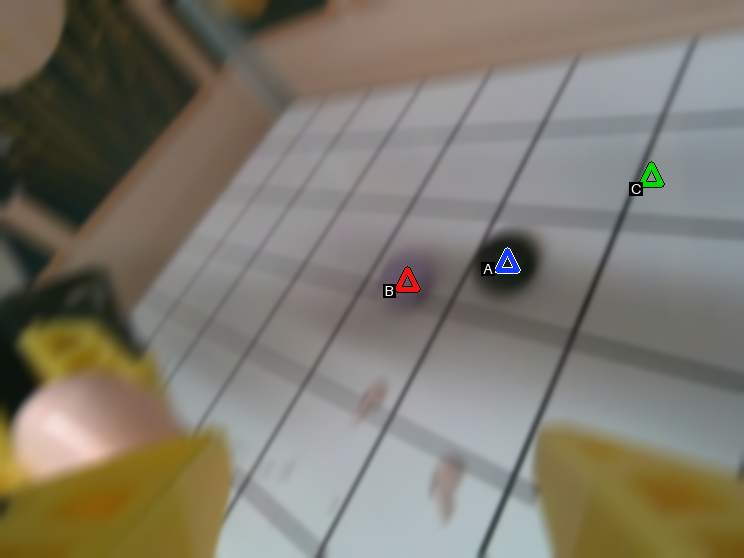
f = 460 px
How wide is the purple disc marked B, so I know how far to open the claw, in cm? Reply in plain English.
Probably around 5 centimeters.
